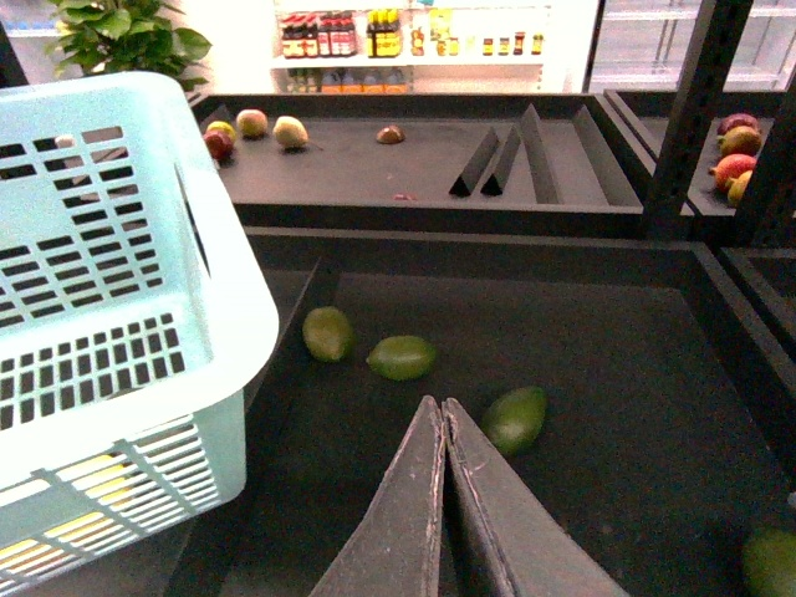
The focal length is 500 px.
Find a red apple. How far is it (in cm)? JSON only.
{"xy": [219, 143], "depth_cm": 122.9}
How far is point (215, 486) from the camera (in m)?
0.296
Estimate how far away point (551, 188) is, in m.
1.015
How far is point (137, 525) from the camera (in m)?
0.278
